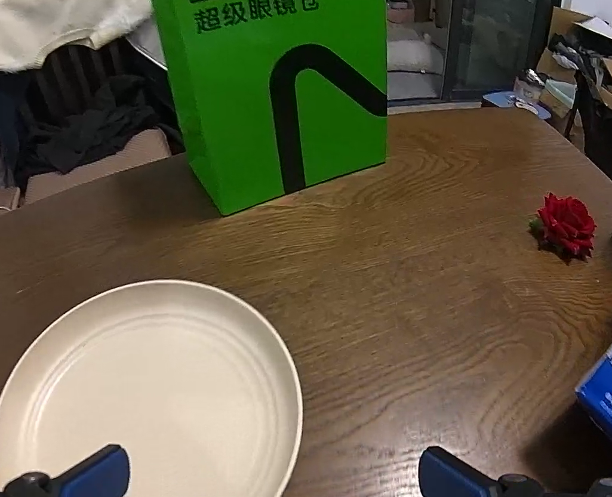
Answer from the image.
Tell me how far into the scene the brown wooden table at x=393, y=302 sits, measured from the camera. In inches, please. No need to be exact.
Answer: 12 in
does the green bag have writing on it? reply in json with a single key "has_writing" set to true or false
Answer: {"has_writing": true}
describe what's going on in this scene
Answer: a wooden table holds an empty cream plate, a green bag with black markings, a red flower and part of a blue item at the right edge. two dark blue gripper fingers poke in at the bottom. behind the table there's some clutter, including dark fabric on a chair and a glass door.
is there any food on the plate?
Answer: no, the plate is empty.
